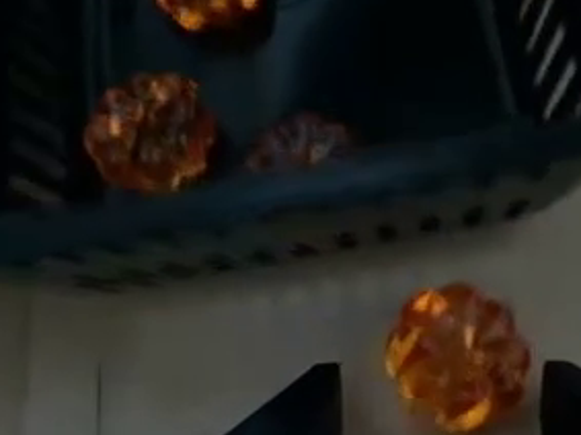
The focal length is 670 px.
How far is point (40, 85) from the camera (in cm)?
13.5
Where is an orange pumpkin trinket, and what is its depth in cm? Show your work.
Pixel: (456, 351)
Edge pixels: (420, 292), (494, 419)
Apparent size = sqrt((494 - 420)^2 + (419 - 292)^2) = 147 px
Physical size: about 2.3 cm
Depth = focal length * physical size / apparent size = 670 * 2.3 / 147 = 10.5 cm
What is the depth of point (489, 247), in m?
0.12
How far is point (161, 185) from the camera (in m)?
0.13
